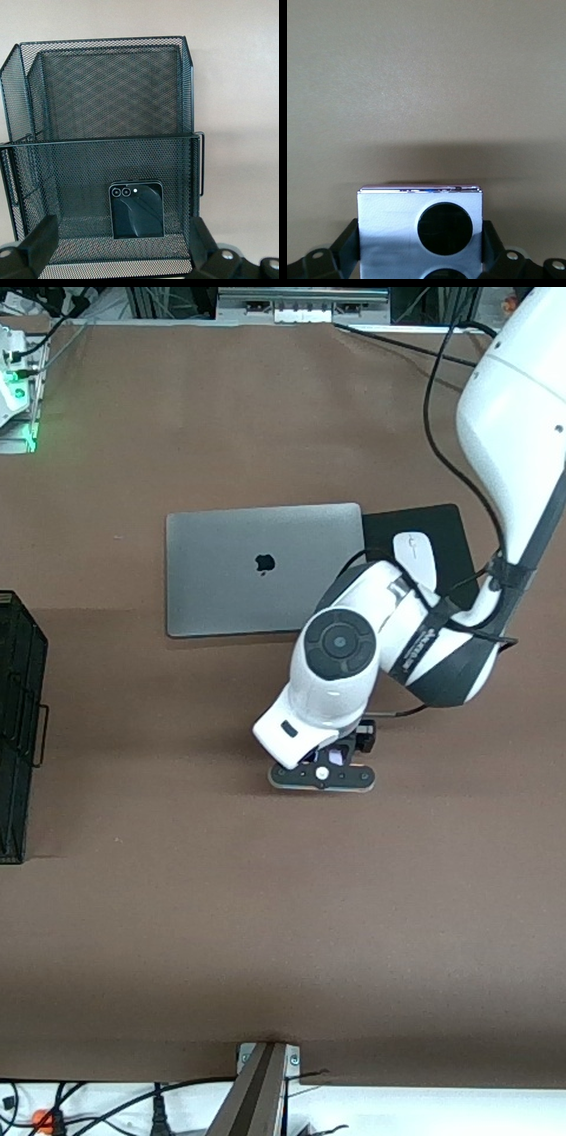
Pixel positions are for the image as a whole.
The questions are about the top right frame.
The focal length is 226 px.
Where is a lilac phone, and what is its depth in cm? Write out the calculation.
Pixel: (419, 230)
Endpoints: (360, 231), (481, 231)
Apparent size = 481 - 360 = 121 px
Physical size ≈ 7.2 cm
Depth = focal length * physical size / apparent size = 226 * 7.2 / 121 = 13.4 cm
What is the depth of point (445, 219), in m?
0.129
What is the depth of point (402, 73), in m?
0.162
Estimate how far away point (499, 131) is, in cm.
16.8
